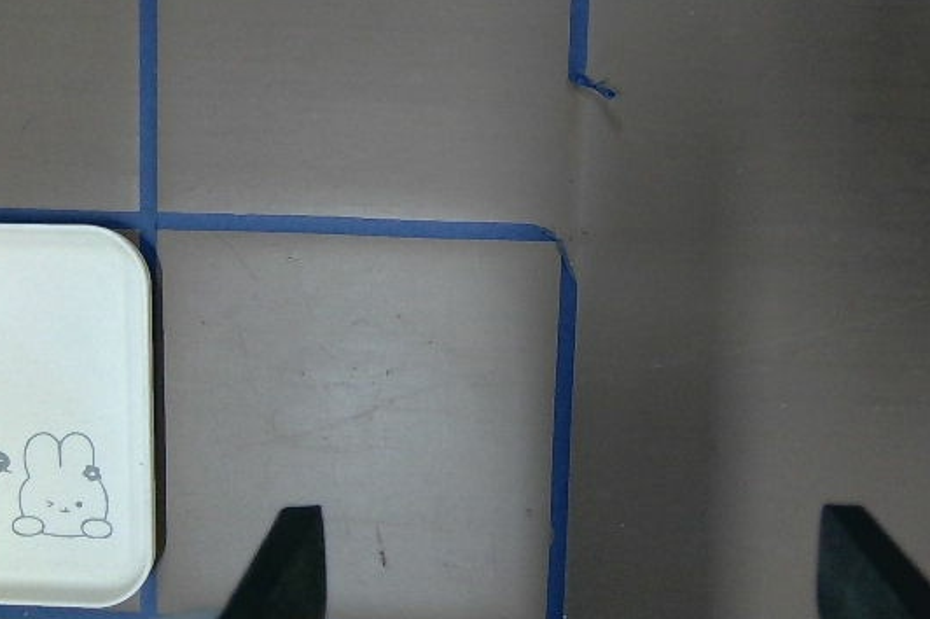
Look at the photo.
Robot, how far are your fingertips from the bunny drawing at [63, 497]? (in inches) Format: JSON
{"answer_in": 17}
